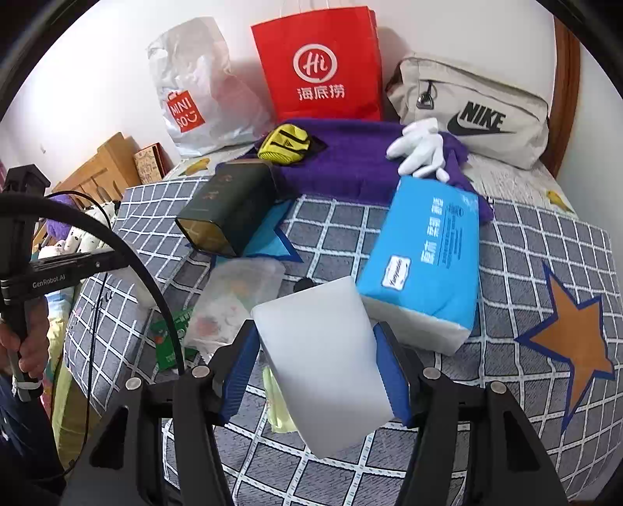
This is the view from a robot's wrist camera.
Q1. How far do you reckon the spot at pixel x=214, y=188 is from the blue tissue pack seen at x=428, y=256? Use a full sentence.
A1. The 3D distance between the spot at pixel x=214, y=188 and the blue tissue pack seen at x=428, y=256 comes to 0.242 metres.

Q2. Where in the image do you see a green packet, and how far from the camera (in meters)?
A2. x=164, y=349, 0.200 metres

